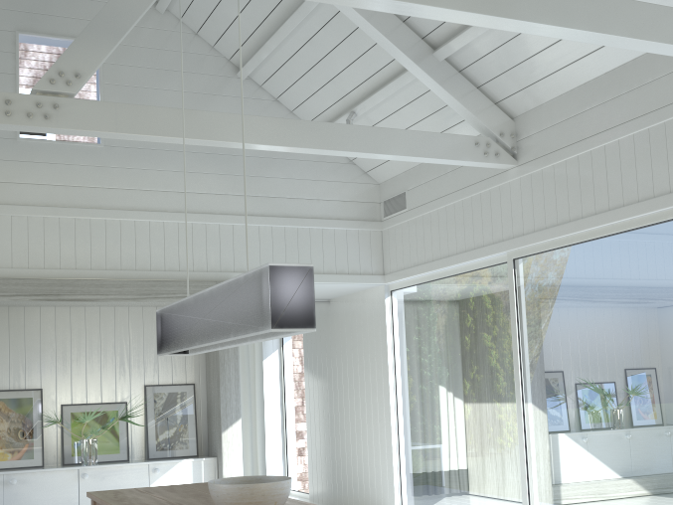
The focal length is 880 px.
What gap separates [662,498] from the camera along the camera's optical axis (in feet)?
18.7

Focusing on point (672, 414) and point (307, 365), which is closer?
point (672, 414)

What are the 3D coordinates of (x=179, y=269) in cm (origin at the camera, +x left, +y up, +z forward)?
(147, -16, 817)

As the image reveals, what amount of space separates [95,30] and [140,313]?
10.6 ft

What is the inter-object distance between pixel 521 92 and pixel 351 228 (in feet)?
8.64

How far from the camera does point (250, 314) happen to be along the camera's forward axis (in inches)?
148

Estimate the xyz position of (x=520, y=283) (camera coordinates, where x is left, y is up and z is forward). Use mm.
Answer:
(-1477, -256, 7114)

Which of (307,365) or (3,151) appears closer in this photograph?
(3,151)

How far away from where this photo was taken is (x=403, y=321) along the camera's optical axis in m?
8.87

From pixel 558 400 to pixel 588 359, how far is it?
47 centimetres

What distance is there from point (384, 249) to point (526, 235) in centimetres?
234

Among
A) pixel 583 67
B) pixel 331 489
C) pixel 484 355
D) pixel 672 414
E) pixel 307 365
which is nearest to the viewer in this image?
pixel 672 414

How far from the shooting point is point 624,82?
612 centimetres

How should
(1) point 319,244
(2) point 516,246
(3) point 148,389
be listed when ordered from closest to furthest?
(2) point 516,246 → (3) point 148,389 → (1) point 319,244

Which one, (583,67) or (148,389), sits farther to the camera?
(148,389)

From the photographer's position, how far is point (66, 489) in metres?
7.47

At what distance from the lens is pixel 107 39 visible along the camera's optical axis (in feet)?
19.2

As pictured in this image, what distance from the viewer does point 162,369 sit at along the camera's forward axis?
829 cm

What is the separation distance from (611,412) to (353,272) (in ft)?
11.3

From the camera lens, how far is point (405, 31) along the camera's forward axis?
6.88 meters

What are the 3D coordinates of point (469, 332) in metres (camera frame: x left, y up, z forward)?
(-1.18, -0.71, 7.80)

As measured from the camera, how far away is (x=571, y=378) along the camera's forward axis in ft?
21.4

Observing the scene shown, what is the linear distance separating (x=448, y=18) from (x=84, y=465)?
5.24 m
